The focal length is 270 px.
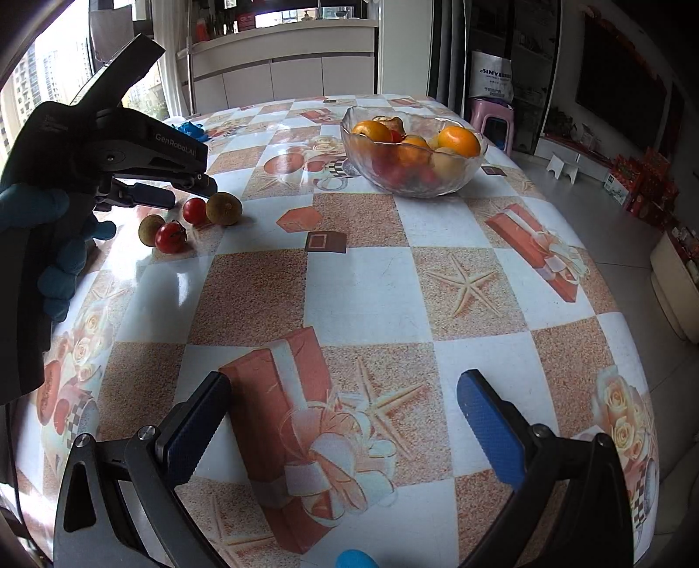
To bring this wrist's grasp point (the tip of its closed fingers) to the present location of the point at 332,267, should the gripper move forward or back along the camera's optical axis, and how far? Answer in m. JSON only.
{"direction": "forward", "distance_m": 0.026}

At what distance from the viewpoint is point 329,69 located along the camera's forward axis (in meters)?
1.071

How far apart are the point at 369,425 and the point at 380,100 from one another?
22.13 inches

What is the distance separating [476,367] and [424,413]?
0.116 ft

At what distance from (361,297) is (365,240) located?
0.151 feet

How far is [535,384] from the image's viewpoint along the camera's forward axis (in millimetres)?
106

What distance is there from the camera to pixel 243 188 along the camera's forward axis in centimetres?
21.8

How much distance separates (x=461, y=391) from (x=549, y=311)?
0.088 meters

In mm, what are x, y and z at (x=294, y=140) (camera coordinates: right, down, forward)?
(-59, -194, 287)

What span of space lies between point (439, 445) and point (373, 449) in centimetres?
2.8

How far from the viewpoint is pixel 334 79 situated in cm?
112.1

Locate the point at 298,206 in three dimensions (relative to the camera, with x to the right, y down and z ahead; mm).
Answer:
(-34, -70, 194)

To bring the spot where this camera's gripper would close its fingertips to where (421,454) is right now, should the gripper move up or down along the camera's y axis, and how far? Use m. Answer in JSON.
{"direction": "down", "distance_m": 0.028}

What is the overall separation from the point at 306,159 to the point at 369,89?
1.405 m

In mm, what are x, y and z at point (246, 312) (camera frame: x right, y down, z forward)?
(-51, 7, 137)

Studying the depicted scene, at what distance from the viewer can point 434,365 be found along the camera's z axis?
0.386 ft

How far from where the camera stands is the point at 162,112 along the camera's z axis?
1.106 m

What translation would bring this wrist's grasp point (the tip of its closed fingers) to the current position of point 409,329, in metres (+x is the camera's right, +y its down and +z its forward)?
(0.032, -0.021, 0.001)

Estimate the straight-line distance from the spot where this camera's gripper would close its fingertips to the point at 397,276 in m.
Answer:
0.061

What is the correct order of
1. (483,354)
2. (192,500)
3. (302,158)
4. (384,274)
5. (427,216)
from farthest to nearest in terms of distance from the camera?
(302,158)
(427,216)
(384,274)
(483,354)
(192,500)

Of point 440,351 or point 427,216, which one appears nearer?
point 440,351

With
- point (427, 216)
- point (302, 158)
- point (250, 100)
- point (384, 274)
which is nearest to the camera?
point (384, 274)

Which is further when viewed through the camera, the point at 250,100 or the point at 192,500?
the point at 250,100

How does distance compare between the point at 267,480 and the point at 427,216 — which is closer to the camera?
the point at 267,480

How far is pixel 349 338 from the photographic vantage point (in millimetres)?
127

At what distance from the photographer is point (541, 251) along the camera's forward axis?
0.523 feet

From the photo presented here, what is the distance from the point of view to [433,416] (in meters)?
0.103
